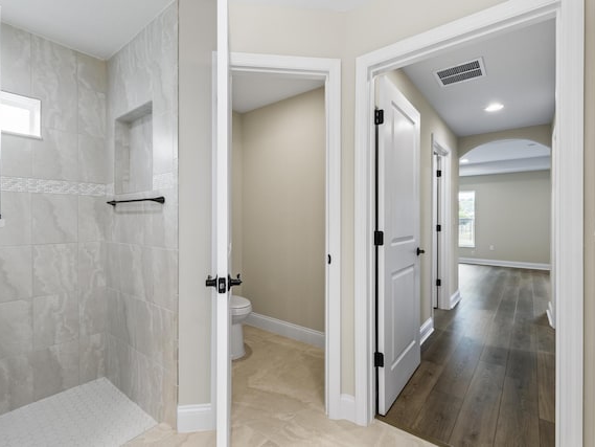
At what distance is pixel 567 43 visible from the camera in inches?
43.1

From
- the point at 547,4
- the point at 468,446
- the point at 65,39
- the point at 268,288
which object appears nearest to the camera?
the point at 547,4

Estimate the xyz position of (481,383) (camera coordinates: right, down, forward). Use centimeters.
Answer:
(140, 122, 221)

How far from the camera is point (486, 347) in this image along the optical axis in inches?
112

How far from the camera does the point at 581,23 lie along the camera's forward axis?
3.53 feet

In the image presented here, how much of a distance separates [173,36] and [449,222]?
383 cm

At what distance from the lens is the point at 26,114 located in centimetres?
193

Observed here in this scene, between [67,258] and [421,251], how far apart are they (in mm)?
2711

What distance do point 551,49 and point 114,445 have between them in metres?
3.90

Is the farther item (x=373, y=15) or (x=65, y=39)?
(x=65, y=39)

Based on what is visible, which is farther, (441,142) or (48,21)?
(441,142)

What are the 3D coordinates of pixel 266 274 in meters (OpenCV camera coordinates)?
(-0.35, 0.57, 3.24)

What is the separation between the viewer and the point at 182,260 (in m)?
1.64

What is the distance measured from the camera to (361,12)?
1719 millimetres

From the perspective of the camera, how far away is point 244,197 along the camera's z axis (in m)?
3.42

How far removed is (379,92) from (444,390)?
2.11 metres

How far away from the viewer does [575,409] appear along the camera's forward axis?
108 cm

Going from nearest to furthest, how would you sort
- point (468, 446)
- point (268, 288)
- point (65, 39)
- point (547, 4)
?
point (547, 4), point (468, 446), point (65, 39), point (268, 288)

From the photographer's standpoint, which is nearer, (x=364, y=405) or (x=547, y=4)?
(x=547, y=4)

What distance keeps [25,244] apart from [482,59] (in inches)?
142

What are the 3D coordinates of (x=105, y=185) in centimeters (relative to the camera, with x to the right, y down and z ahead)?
(-150, -29, 225)

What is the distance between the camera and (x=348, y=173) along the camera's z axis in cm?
177

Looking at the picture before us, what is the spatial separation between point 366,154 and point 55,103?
7.11ft
